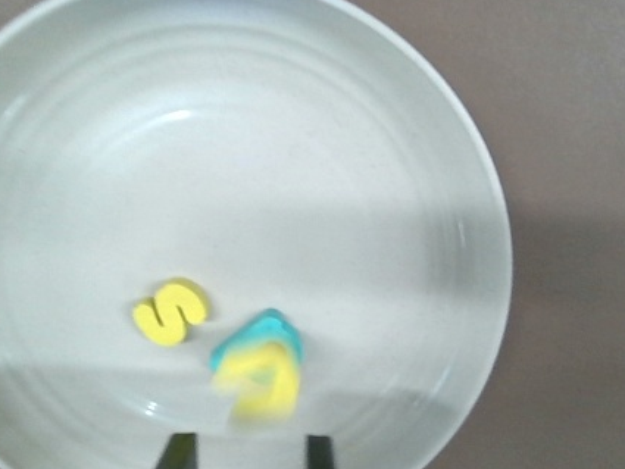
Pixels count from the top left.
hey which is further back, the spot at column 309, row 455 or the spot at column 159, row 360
spot at column 159, row 360
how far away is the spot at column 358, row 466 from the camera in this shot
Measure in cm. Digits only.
21
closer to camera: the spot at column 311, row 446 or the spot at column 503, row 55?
spot at column 311, row 446
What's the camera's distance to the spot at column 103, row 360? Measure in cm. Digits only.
21
